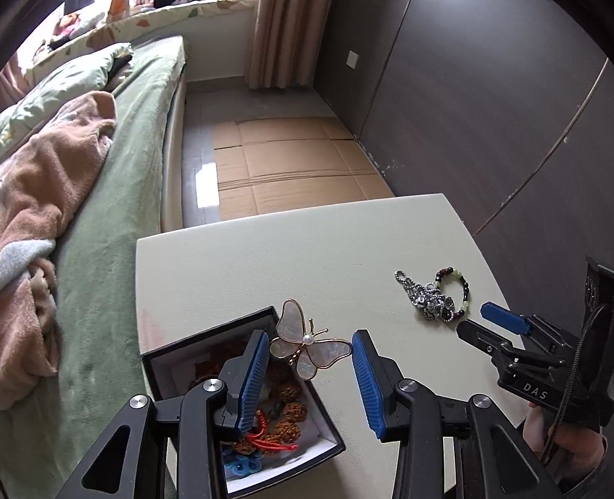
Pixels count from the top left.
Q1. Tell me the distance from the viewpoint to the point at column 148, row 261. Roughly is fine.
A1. 229 millimeters

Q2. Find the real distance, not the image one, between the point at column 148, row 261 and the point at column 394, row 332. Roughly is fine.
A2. 263 millimeters

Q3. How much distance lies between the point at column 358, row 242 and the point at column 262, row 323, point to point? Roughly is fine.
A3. 155 millimeters

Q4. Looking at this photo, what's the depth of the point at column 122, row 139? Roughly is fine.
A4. 335 millimeters

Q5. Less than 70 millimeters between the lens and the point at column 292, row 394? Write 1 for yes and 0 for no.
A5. 0

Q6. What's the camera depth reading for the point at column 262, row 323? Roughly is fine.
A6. 176 millimeters

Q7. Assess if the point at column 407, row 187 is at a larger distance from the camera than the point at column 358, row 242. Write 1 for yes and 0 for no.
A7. 1

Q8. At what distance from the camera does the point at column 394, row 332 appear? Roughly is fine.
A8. 235 millimeters

